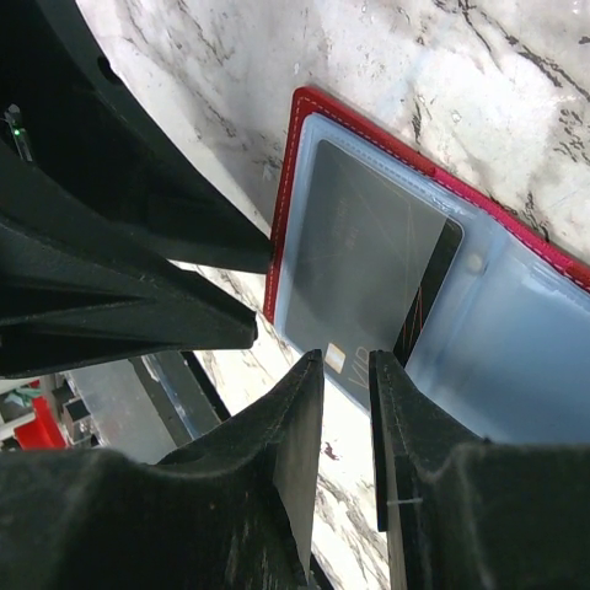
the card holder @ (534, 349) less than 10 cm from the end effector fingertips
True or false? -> True.
